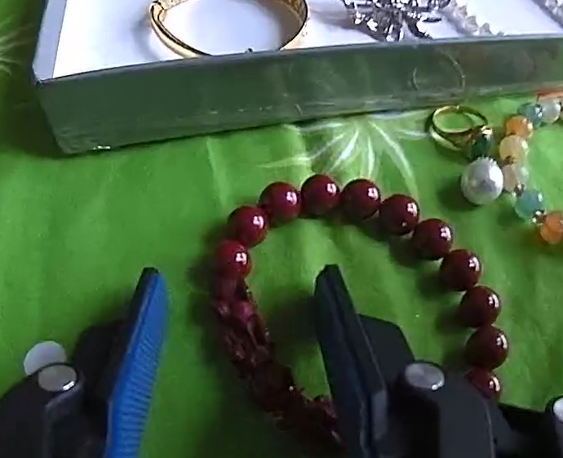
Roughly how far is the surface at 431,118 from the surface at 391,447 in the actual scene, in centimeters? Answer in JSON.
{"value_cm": 12.3}
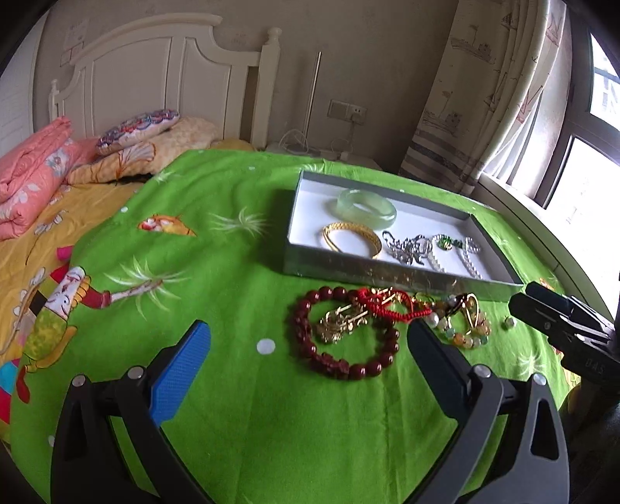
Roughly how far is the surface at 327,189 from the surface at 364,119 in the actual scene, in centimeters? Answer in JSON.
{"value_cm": 87.1}
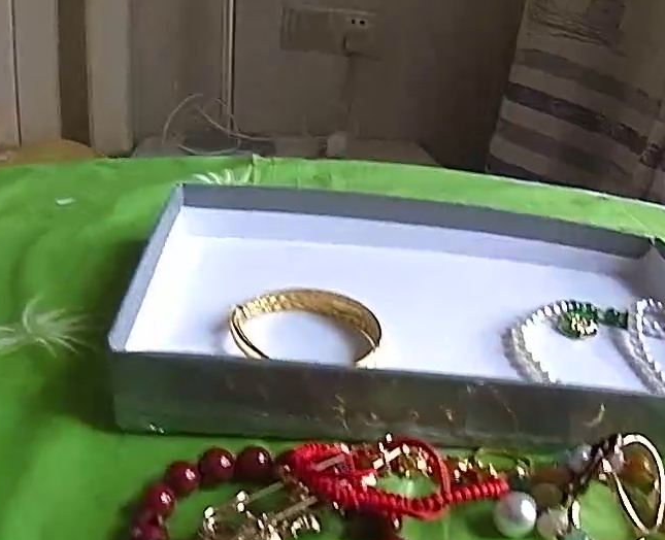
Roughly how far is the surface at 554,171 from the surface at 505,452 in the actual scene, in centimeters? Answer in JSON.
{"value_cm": 75.2}
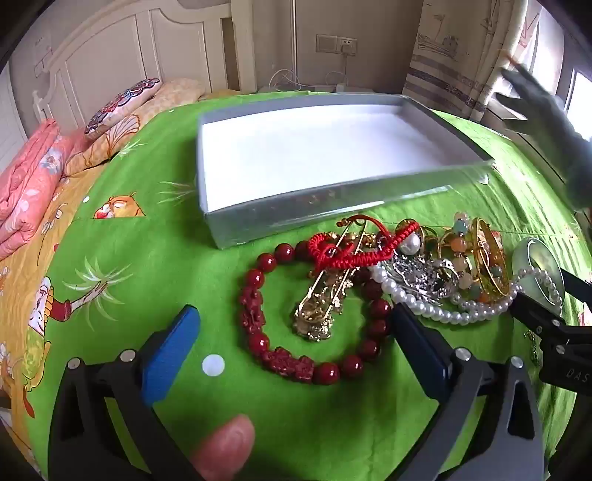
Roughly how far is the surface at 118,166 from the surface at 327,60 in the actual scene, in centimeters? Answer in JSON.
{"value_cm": 93.2}
